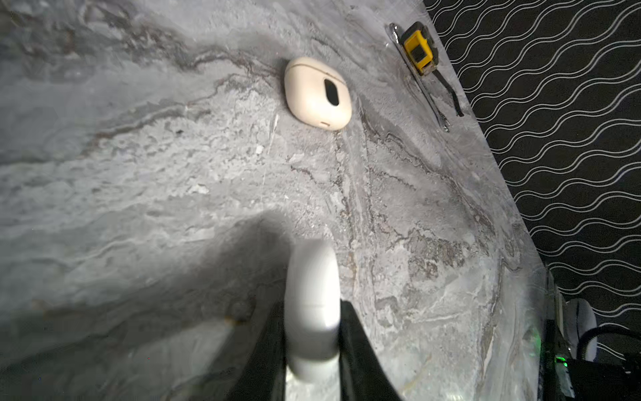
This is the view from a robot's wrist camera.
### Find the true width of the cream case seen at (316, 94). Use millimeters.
around 52 mm

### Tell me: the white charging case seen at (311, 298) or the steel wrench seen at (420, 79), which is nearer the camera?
the white charging case

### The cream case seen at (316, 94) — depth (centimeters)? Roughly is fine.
around 15 cm

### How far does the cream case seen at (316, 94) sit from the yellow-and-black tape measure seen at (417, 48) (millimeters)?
around 293 mm

